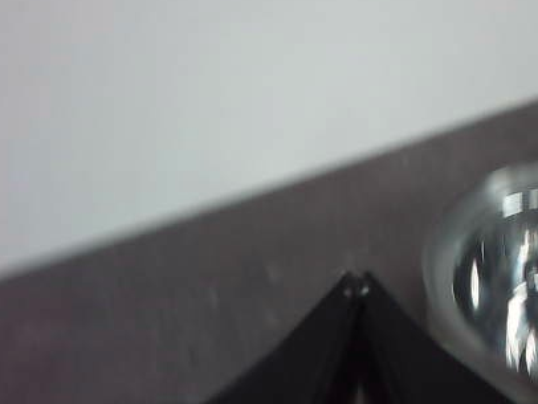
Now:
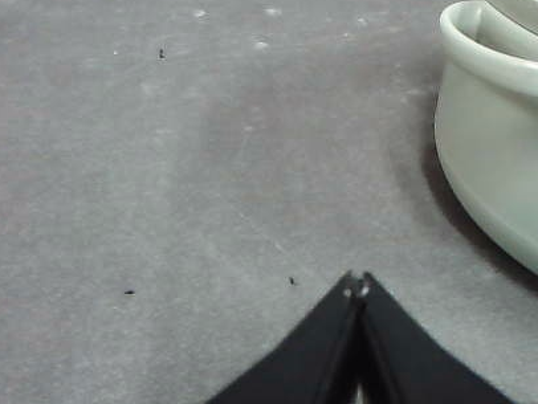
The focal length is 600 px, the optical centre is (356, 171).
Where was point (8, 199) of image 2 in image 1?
out of view
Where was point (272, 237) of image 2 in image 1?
out of view
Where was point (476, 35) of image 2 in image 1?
hidden
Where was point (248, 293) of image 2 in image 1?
out of view
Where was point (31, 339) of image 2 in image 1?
out of view
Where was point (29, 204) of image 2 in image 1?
out of view
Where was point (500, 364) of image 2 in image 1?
out of view
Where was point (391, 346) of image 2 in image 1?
on the gripper
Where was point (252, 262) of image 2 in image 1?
out of view
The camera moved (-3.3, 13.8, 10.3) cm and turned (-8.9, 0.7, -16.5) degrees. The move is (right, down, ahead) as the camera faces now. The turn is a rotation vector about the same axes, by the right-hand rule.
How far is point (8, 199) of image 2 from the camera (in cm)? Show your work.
Match in image 1: out of view, so can't triangulate
Estimated depth ≈ 31.1 cm
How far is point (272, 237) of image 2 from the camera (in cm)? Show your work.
Match in image 1: out of view, so can't triangulate
Estimated depth ≈ 30.1 cm
